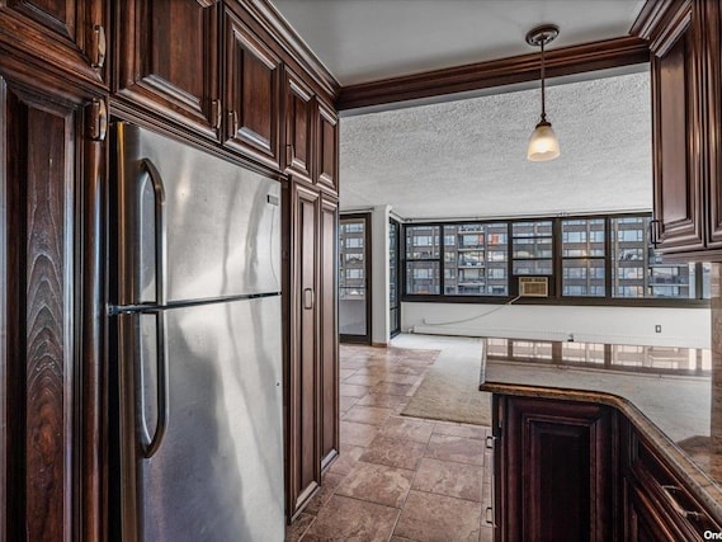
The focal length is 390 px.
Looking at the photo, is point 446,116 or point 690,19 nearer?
point 690,19

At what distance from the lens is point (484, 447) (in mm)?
2815

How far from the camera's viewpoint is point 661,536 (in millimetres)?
951

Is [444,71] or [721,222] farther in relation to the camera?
[444,71]

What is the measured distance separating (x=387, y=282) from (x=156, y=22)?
555cm

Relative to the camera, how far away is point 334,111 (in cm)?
235

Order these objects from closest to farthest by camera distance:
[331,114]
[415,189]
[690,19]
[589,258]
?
[690,19] → [331,114] → [415,189] → [589,258]

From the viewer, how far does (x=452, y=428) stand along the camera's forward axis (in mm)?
3180

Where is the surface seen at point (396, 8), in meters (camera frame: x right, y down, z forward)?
(0.14, -1.06, 1.56)

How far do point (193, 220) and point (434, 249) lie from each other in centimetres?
667

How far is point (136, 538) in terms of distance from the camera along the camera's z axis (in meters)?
1.05

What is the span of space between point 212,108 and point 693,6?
1723 mm

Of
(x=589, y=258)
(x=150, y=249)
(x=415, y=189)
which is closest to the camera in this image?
(x=150, y=249)

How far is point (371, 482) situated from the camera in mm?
2373

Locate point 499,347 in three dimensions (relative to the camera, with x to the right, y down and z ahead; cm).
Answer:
(74, 40, 206)

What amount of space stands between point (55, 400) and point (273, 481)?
41.6 inches

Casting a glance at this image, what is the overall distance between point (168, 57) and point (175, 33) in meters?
0.10

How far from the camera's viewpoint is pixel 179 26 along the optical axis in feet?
4.08

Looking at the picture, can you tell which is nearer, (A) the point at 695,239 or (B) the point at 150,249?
(B) the point at 150,249

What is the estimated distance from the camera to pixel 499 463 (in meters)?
1.45

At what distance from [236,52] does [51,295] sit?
112 centimetres

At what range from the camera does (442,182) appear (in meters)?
4.58

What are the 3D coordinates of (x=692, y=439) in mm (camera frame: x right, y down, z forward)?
(818, 416, 944)
